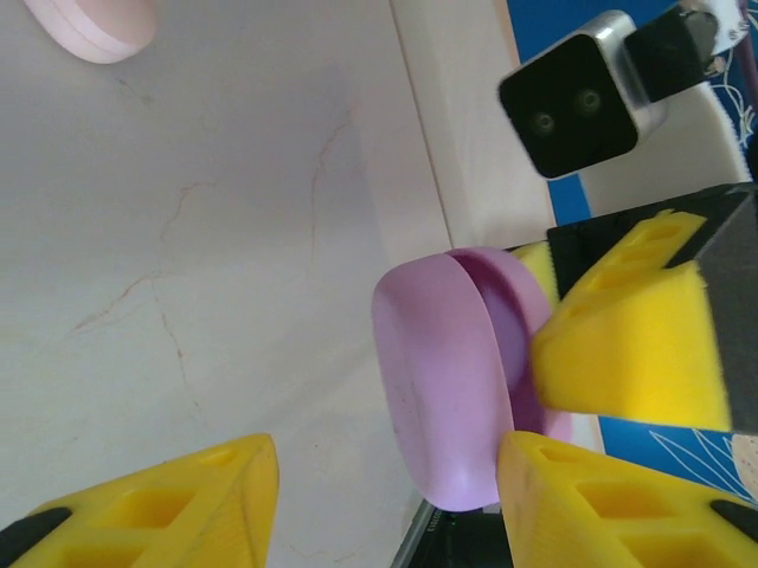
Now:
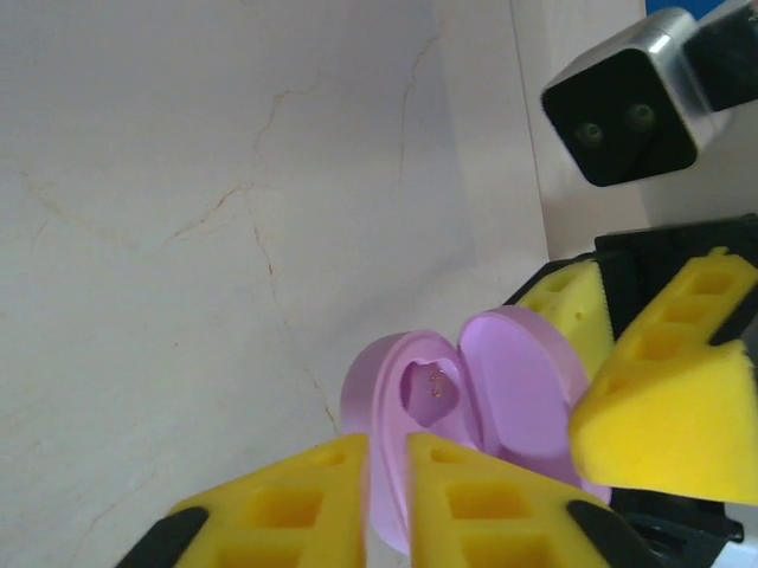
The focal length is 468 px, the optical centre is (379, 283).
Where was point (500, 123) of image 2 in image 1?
[412, 196]
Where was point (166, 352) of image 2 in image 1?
[64, 448]
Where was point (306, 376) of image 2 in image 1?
hidden
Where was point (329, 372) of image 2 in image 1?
hidden
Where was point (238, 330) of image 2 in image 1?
[145, 418]
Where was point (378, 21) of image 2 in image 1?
[285, 115]
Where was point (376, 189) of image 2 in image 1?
[288, 267]
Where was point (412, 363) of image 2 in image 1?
moved
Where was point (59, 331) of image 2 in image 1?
out of view
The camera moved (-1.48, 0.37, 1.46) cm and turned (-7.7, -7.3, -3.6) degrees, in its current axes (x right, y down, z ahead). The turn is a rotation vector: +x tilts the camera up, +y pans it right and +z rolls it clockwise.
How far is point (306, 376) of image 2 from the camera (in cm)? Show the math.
In image 1: hidden, so can't triangulate
Depth by eye ≈ 20.8 cm
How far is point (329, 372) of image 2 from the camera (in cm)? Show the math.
In image 1: hidden, so can't triangulate
Depth by eye ≈ 22.1 cm
